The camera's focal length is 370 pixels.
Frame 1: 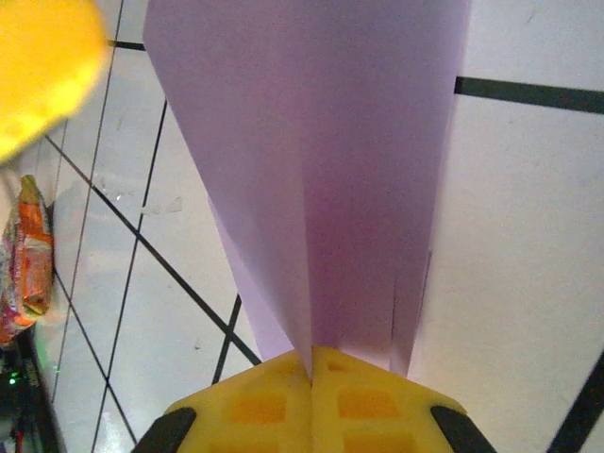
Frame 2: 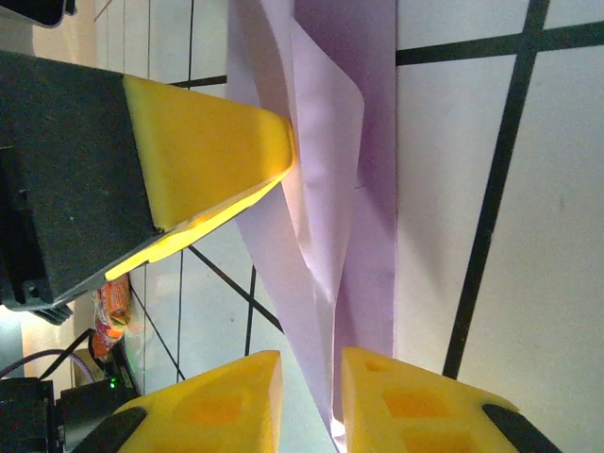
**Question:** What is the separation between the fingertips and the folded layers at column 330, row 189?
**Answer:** 4.6 cm in a straight line.

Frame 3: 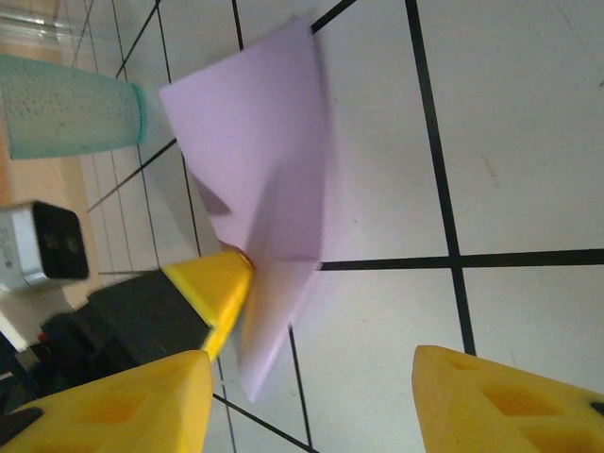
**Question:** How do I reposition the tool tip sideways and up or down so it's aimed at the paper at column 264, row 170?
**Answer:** Slide 2.2 cm left and 1.3 cm up.

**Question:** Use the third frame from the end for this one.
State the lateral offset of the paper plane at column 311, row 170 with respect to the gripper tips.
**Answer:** 0.1 cm right, more or less.

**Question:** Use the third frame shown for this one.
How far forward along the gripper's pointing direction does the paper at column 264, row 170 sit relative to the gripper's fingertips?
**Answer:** Approx. 12.1 cm.

